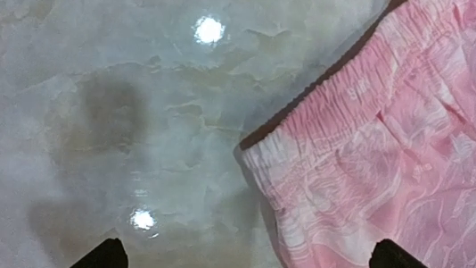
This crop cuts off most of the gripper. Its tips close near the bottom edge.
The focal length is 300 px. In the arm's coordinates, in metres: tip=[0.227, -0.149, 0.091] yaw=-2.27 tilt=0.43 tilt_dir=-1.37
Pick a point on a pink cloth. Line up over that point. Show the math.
Pink cloth: pixel (408, 149)
Going straight down, the gripper lands at: (207, 175)
Offset right in the image: about 0.138 m
Offset up in the image: about 0.010 m
Image right, in the arm's axes = (cos(yaw), sin(yaw)) = (cos(-2.27), sin(-2.27)) = (-0.644, -0.765)
Image up, in the arm's axes = (-sin(yaw), cos(yaw)) = (0.765, -0.644)
Move = offset right * image right + offset up * image up = 0.138 * (-0.644, -0.765) + 0.010 * (0.765, -0.644) = (-0.081, -0.112) m
Goal = tip + move = (0.227, -0.149) + (-0.081, -0.112) = (0.146, -0.261) m
Length of the move = sqrt((-0.081)^2 + (-0.112)^2) = 0.138 m
Lined up before the move (within 0.02 m)? 0.138 >= 0.02, so no
